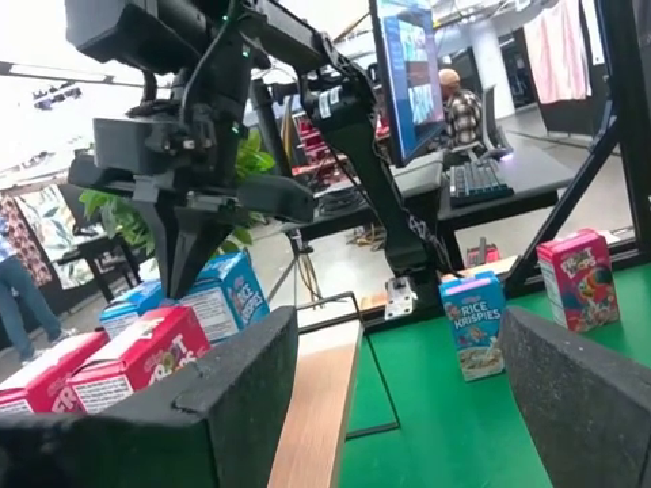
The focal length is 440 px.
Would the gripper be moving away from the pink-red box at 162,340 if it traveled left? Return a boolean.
false
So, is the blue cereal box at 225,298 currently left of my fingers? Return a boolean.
true
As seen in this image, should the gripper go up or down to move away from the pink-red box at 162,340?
up
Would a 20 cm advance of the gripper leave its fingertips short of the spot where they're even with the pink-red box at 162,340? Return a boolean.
false
